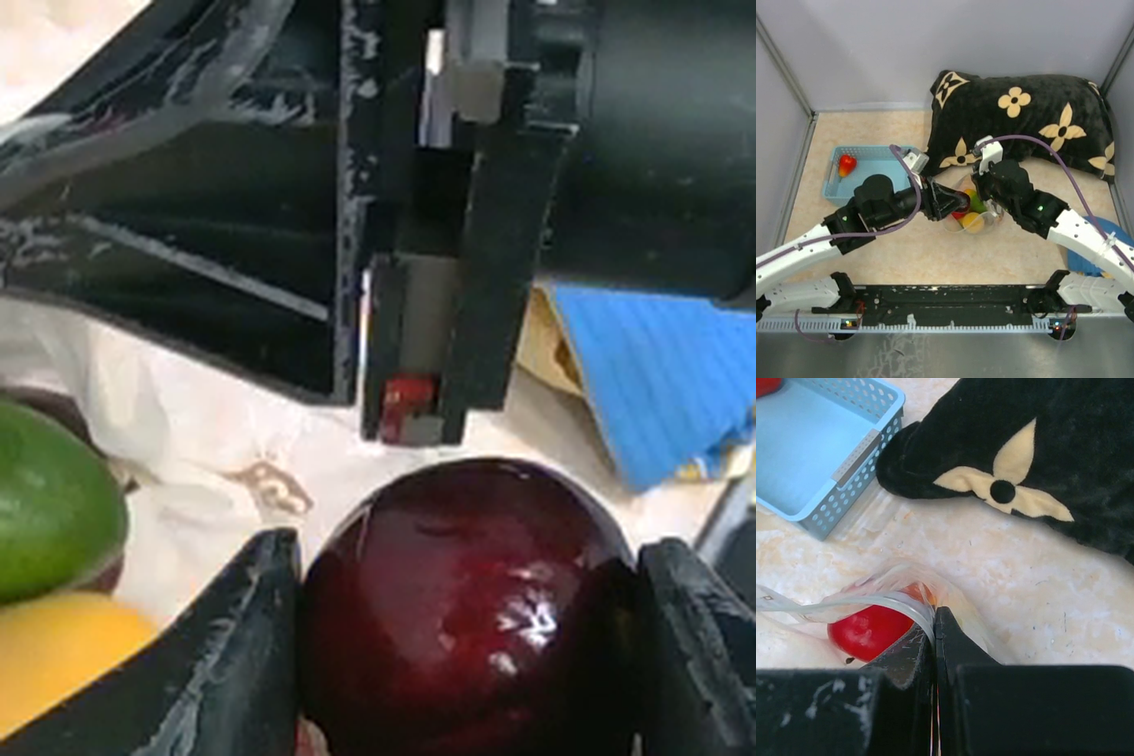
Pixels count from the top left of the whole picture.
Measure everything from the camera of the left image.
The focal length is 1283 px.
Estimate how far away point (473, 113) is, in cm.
14.6
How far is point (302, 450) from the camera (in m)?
0.52
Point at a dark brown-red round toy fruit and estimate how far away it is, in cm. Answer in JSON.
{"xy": [473, 717], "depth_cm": 11.8}
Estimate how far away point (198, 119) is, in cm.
18.3
